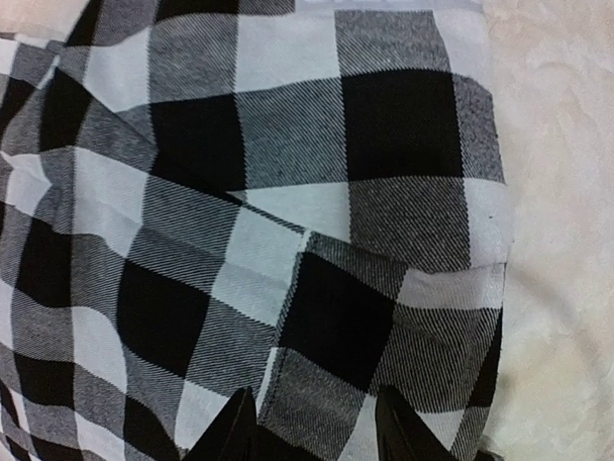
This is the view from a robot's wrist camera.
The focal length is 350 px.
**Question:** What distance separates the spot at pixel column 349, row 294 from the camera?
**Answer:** Roughly 12 cm.

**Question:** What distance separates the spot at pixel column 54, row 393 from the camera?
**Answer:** Roughly 15 cm.

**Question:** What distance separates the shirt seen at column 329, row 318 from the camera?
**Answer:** Roughly 12 cm.

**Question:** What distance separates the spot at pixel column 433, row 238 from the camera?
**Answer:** Roughly 10 cm.

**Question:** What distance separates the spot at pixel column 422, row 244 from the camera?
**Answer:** Roughly 10 cm.

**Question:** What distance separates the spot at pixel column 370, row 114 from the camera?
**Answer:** Roughly 11 cm.

